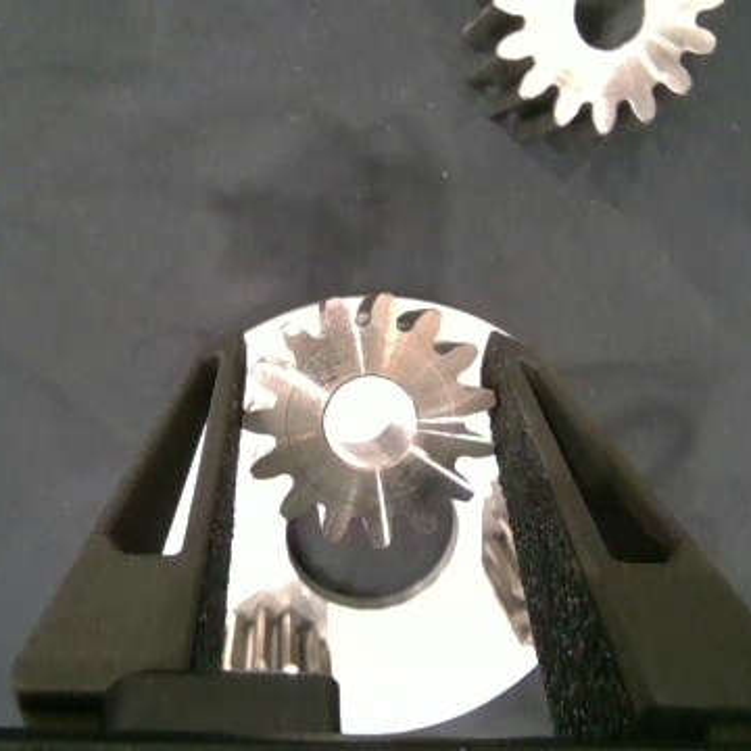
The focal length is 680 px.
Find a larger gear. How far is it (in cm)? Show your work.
Location: (364, 420)
Opposite edges: (355, 519), (387, 296)
Apparent size = sqrt((387 - 355)^2 + (519 - 296)^2) = 225 px
True size: about 3.9 cm
Depth = focal length * true size / apparent size = 680 * 3.9 / 225 = 11.8 cm
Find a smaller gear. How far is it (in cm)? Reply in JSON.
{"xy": [553, 71], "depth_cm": 14.9}
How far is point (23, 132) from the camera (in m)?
0.177
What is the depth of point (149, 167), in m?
0.180
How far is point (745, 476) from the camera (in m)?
0.208
